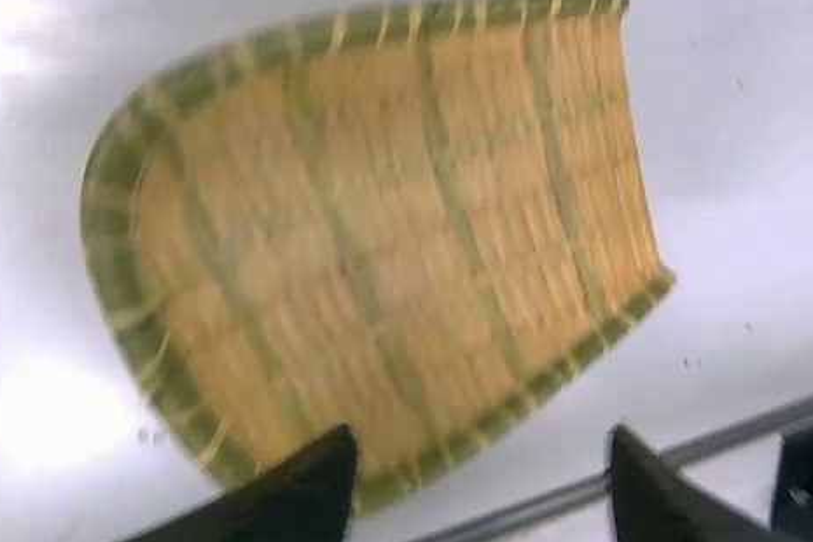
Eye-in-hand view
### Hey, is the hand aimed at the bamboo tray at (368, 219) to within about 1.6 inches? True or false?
false

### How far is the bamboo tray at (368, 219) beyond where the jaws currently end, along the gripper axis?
11.6 centimetres

